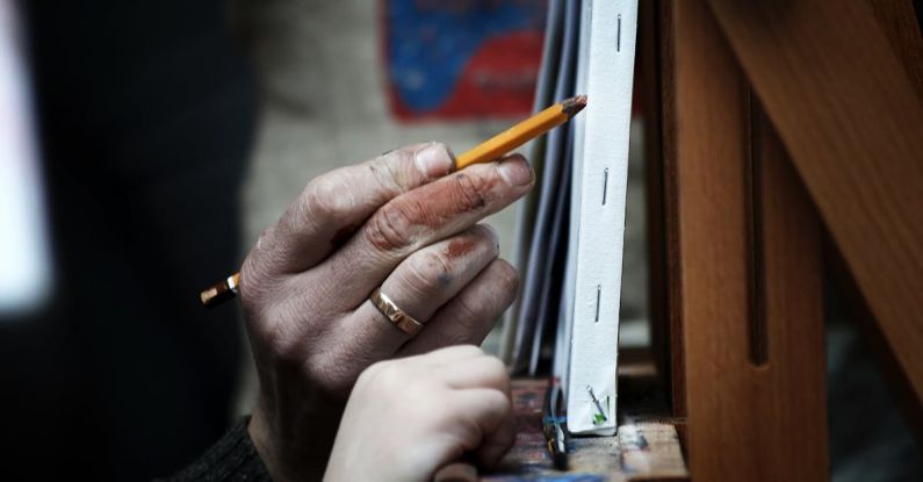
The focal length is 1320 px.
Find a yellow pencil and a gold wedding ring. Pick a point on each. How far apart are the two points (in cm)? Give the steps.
Yellow pencil: at (463, 162), depth ≈ 46.7 cm
Gold wedding ring: at (395, 313), depth ≈ 47.5 cm
Difference across the image ≈ 5.9 cm
Depth difference = 47.5 - 46.7 = 0.8 cm
Distance = √(difference across the image² + depth difference²) = √(5.9² + 0.8²) = 6.0 cm
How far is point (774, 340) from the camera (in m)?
0.426
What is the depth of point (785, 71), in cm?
40.8
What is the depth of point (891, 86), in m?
0.407
